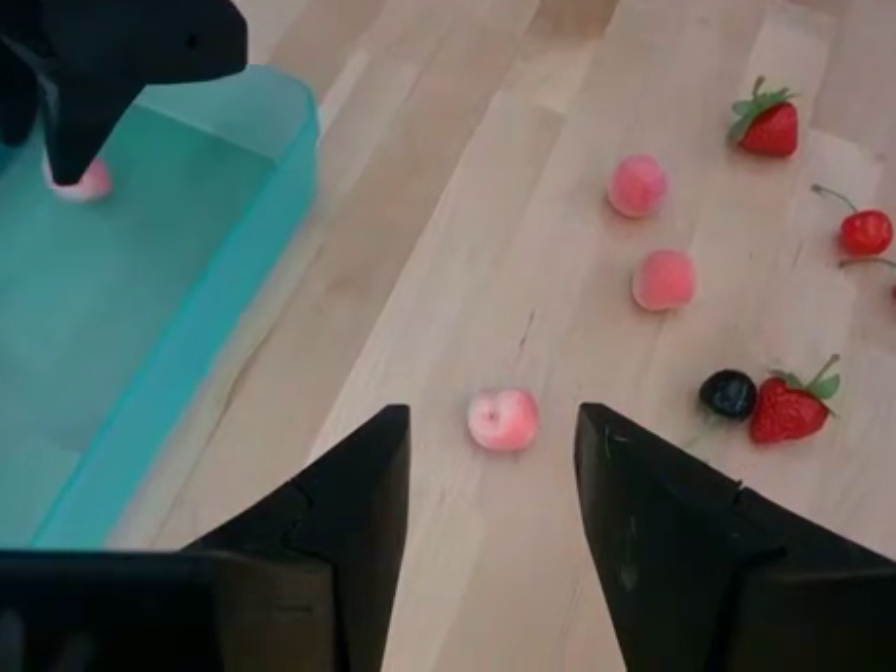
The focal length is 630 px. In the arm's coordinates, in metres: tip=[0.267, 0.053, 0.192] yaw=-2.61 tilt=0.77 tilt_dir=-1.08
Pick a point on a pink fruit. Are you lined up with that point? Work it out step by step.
Pink fruit: pixel (503, 419)
Where the gripper would land if lowered vertically: (438, 548)
Gap right in the picture: about 0.029 m
Gap up in the picture: about 0.055 m
Picture right, in the arm's axes = (cos(yaw), sin(yaw)) = (cos(-2.61), sin(-2.61)) = (-0.862, -0.507)
Picture up, in the arm's axes = (-sin(yaw), cos(yaw)) = (0.507, -0.862)
Move = gap right * picture right + gap up * picture up = 0.029 * (-0.862, -0.507) + 0.055 * (0.507, -0.862) = (0.003, -0.062) m
Target = tip + move = (0.267, 0.053) + (0.003, -0.062) = (0.270, -0.009) m
Distance to move = sqrt(0.003^2 + (-0.062)^2) = 0.062 m
Lined up (within 0.02 m)? 0.062 >= 0.02, so no
